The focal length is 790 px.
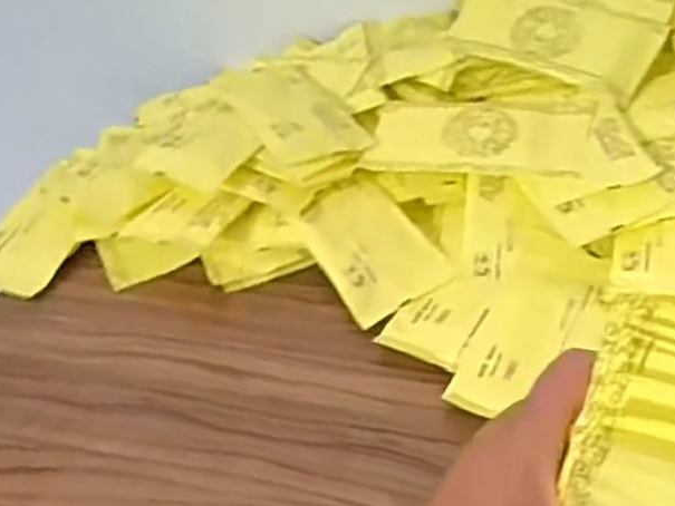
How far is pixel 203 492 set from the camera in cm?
47.0

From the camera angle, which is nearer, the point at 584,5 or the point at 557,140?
the point at 557,140

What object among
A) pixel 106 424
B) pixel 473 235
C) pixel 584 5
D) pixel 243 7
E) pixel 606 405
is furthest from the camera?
pixel 243 7

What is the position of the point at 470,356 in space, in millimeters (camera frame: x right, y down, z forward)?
(87, 68, 516)

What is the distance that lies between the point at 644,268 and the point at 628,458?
30.0 cm

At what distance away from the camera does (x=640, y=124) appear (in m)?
0.604

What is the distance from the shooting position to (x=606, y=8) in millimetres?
661

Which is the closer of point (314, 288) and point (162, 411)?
point (162, 411)

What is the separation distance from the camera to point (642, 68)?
641 millimetres

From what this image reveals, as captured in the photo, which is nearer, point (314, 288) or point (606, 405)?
point (606, 405)

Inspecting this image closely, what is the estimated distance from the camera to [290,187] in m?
0.631

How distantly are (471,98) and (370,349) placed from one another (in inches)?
10.55

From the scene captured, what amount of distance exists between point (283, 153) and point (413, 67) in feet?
0.508

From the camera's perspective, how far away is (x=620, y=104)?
62.2 cm

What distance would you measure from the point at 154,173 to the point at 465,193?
0.817 ft

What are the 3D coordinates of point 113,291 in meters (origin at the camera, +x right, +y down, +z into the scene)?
(-0.176, 0.030, 0.629)

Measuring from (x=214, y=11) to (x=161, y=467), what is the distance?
0.775 meters

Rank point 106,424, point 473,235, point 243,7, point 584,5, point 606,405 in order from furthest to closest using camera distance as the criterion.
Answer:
point 243,7
point 584,5
point 473,235
point 106,424
point 606,405

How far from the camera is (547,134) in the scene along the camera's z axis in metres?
0.609

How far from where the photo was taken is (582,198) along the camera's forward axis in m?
0.572

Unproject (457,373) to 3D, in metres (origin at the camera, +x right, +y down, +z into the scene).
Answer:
(0.078, 0.078, 0.506)

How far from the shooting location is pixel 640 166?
0.570 metres

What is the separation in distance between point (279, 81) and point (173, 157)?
132 millimetres
